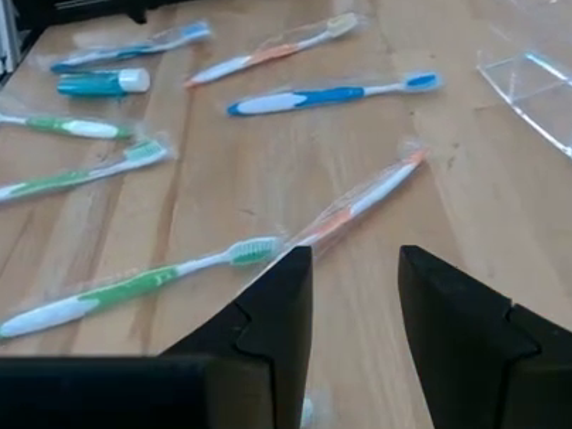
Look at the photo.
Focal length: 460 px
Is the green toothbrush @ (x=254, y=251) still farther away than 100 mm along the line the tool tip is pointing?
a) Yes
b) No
a) Yes
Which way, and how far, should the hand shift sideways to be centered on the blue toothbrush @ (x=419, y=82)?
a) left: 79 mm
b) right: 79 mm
b) right: 79 mm
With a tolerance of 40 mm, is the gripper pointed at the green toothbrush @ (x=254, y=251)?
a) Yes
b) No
b) No
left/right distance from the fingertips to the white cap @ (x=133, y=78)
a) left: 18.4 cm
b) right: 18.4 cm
a) left: 18.4 cm
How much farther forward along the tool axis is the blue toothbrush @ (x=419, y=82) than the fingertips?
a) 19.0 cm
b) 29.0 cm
b) 29.0 cm
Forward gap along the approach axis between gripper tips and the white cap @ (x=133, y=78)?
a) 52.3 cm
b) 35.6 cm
b) 35.6 cm
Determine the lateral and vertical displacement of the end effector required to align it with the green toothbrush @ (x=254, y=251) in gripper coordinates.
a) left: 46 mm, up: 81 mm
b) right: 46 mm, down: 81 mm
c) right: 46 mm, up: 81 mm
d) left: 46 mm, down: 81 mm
d) left: 46 mm, down: 81 mm
